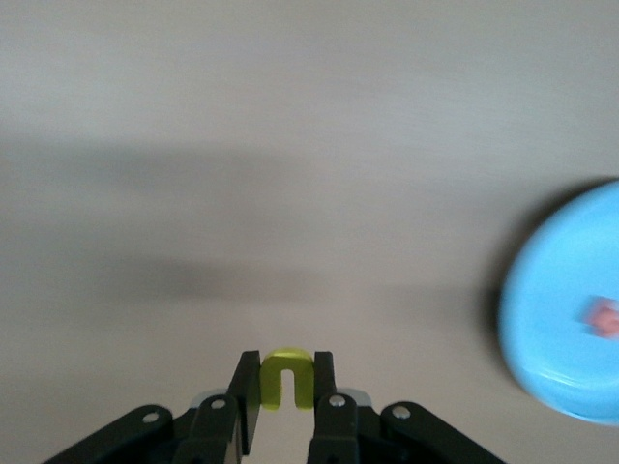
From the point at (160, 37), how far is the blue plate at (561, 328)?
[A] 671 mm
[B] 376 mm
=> [B]
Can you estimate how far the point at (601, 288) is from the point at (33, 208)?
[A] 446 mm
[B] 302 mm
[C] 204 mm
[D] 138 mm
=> [A]
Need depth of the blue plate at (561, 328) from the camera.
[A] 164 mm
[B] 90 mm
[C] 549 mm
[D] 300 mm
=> [D]
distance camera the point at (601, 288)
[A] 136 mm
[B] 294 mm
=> [B]
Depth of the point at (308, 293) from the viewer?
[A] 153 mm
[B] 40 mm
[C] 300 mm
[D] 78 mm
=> [C]
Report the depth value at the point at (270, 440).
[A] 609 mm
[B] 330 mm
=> [B]
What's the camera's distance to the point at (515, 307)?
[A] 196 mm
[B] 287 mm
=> [B]
